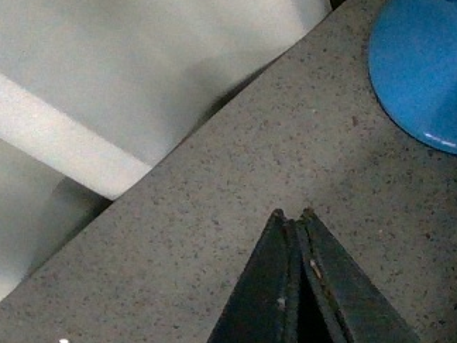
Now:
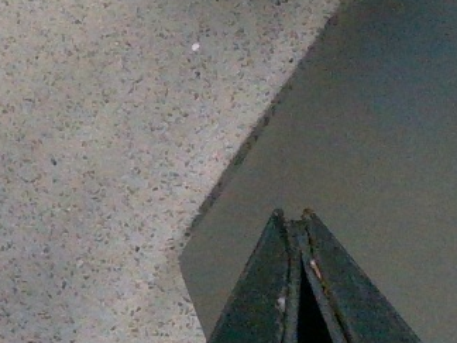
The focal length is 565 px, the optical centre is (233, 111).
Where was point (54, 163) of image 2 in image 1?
hidden
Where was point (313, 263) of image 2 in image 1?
on the gripper
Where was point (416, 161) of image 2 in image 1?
out of view
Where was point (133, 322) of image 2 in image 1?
out of view
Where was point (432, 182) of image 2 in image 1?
out of view
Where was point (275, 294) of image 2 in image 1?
on the gripper
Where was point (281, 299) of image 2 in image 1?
on the gripper
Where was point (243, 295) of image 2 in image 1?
on the gripper
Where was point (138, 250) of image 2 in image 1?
out of view
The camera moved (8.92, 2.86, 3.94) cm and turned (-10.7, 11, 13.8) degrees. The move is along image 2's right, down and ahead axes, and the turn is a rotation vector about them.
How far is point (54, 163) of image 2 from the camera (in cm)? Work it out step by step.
Match in image 1: hidden, so can't triangulate
Depth ≈ 29.5 cm
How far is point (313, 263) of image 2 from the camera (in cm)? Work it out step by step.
Match in image 1: it moves with the camera, so can't triangulate
Depth ≈ 8.3 cm
